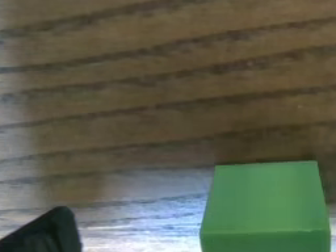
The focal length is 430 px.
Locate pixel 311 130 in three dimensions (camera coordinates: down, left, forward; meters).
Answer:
(0.001, -0.036, 0.103)

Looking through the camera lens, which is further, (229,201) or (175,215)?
(175,215)

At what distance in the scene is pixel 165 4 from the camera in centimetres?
10.0

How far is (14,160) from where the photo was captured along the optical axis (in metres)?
0.128

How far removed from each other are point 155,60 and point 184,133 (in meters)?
0.020

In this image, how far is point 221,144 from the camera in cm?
11.0

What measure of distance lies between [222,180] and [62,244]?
40 mm

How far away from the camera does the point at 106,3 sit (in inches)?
4.09

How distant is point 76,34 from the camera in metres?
0.109

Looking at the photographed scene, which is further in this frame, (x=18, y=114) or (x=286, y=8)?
(x=18, y=114)

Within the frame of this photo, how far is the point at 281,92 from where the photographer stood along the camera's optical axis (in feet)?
0.331

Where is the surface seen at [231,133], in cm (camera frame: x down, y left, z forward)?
(0.2, -1.6, 10.8)

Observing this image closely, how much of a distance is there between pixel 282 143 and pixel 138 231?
0.049 m

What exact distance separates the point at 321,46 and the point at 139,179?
59 millimetres

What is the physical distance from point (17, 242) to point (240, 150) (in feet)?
0.172

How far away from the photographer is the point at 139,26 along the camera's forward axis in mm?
104

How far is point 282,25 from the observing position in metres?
0.096

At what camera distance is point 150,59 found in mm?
106

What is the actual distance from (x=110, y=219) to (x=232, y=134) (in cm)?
4.4

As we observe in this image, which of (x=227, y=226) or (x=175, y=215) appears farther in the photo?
(x=175, y=215)

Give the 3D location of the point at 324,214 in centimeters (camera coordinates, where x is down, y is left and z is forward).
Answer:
(1.8, -3.2, 8.5)
